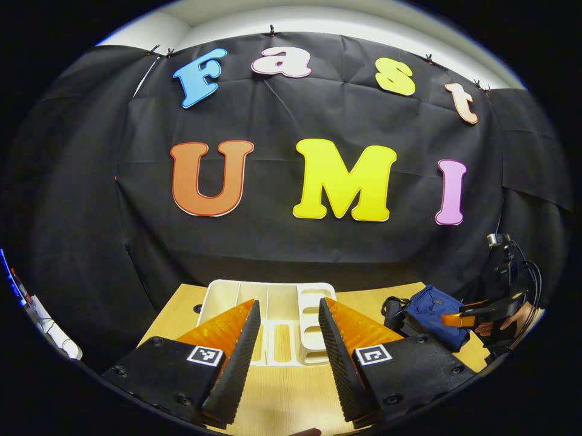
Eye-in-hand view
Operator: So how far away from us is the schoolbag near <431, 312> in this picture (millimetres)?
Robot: The camera is 395 millimetres from the schoolbag near <431, 312>.
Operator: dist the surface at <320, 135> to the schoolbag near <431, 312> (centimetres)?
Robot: The distance is about 73.3 centimetres.
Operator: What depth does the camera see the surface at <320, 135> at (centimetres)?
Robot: It's 57.1 centimetres away.
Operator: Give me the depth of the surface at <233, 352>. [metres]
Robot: 0.069 metres or so.
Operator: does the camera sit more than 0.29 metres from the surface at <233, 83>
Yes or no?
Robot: yes
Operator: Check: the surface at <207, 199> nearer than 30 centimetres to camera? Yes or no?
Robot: no
